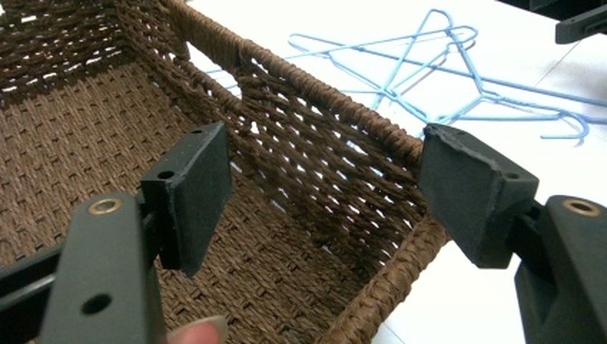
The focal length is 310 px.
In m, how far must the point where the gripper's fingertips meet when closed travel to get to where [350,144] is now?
0.055

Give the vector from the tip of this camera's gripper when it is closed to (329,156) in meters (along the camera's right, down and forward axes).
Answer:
(0.010, -0.004, 0.060)

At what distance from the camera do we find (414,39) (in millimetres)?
426

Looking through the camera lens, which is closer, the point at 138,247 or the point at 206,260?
the point at 138,247

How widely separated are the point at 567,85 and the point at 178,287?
0.469 metres

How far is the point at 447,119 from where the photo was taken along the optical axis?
0.319m

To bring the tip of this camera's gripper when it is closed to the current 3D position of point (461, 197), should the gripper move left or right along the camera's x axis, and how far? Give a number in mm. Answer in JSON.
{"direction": "right", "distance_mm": 40}

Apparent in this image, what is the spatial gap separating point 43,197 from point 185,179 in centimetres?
22.9

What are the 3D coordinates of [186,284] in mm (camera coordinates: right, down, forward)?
(-74, 72, 197)

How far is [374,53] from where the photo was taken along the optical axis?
0.396 metres

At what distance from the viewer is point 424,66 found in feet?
1.258

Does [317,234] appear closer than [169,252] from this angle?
No

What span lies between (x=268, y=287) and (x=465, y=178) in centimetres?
15.0

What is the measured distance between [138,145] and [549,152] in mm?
382

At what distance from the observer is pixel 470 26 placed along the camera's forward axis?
0.459 m

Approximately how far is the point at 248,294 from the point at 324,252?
57mm

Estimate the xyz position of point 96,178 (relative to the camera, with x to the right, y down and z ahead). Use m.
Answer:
(-0.166, 0.005, 0.248)

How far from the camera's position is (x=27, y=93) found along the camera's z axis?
306 mm

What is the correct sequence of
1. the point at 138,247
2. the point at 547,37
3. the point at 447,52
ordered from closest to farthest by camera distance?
the point at 138,247
the point at 447,52
the point at 547,37

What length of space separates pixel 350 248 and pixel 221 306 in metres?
0.088

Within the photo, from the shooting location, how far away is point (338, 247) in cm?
21.5

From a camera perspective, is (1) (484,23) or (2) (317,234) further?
(1) (484,23)

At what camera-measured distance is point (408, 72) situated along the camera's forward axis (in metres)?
0.373

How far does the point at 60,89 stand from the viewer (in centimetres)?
31.5

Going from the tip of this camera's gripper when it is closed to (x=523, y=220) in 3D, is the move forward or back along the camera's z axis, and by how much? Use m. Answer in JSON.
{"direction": "back", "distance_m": 0.034}

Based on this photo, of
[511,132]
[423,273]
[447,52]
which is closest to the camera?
[423,273]

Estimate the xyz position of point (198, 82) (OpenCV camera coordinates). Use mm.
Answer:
(-84, -72, 248)
